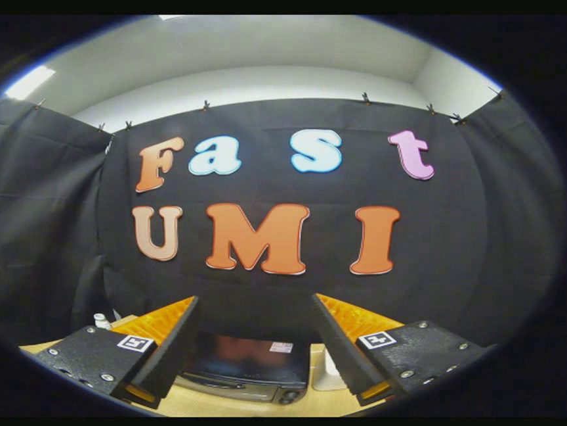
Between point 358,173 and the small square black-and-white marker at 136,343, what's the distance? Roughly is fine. About 82 centimetres
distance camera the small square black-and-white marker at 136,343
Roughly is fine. About 6 centimetres
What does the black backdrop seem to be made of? Fabric
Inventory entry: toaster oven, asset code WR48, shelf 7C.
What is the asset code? WR48
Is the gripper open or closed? Open
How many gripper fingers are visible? Two
